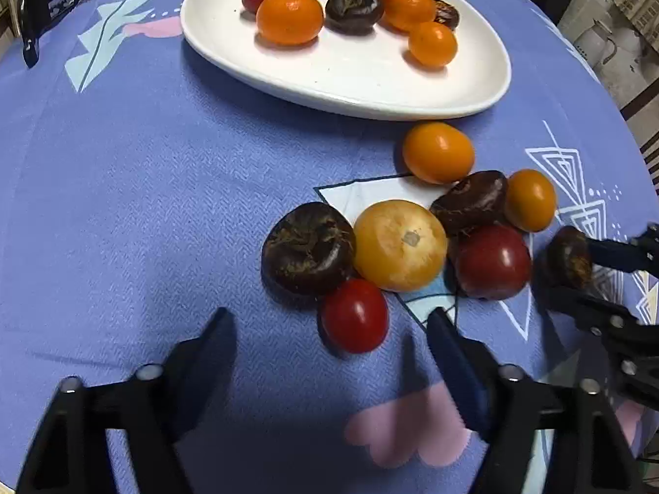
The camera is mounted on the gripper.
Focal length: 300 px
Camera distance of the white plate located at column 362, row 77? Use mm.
Estimated at 176mm.
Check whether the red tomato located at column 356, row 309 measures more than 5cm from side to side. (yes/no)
No.
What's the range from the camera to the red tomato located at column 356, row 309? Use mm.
Approximately 113mm.
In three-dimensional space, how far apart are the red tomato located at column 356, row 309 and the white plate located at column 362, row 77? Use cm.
approx 14.6cm
